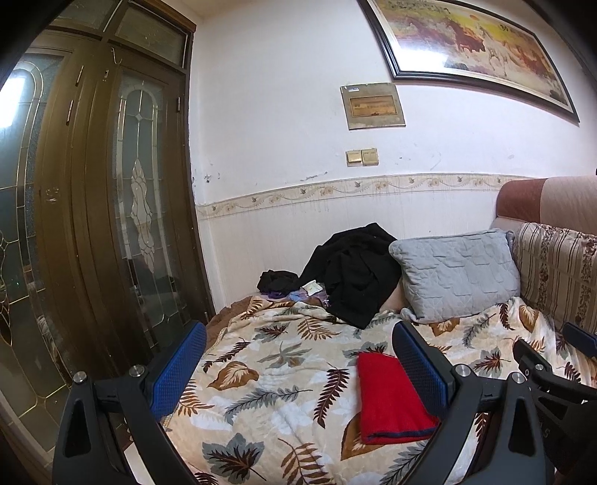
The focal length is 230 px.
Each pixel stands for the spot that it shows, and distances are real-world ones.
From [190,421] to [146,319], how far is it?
720mm

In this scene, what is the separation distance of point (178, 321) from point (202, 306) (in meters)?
0.233

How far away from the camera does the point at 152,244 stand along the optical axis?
997 millimetres

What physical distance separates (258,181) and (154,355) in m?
1.119

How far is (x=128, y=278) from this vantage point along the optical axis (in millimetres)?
835

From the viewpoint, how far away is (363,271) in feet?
3.026

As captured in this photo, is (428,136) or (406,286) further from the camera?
(428,136)

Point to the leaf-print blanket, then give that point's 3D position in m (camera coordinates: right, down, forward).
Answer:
(284, 377), at (-0.037, 0.327, 0.561)

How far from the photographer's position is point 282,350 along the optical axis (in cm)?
69.4

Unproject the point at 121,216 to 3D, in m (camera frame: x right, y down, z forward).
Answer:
(-0.805, -0.185, 0.805)

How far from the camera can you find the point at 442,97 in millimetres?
870

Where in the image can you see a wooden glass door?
(112, 187)

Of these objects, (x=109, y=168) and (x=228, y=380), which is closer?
(x=228, y=380)

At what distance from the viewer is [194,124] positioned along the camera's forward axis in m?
1.231

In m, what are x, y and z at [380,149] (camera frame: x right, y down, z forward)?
(0.438, -0.570, 1.055)

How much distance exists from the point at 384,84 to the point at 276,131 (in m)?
0.693

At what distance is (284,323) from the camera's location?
85.8 cm

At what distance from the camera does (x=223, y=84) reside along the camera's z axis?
115.9cm

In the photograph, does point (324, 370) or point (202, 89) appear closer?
point (324, 370)
